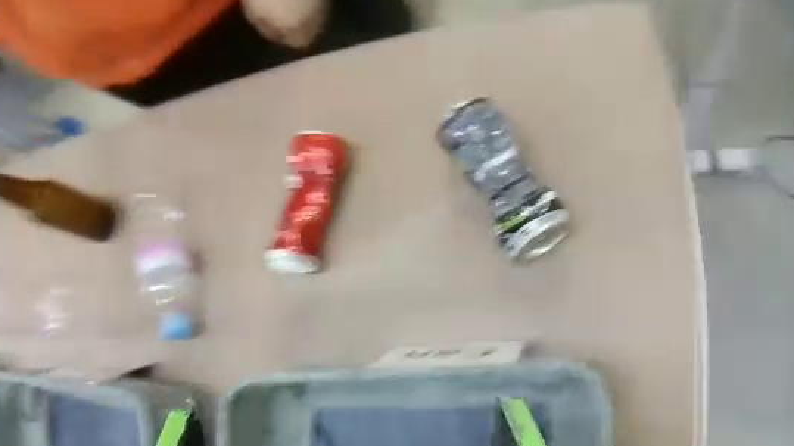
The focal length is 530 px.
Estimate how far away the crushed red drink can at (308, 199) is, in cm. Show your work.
Actual size ≈ 13.1 cm
Edges: (292, 273), (324, 133)
Apparent size = √((324 - 292)² + (273 - 133)²) = 144 px
Distance = focal length · actual size / apparent size = 530 · 13.1 / 144 = 48.2 cm
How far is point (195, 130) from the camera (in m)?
0.609
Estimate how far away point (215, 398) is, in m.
0.523
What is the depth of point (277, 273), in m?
0.518
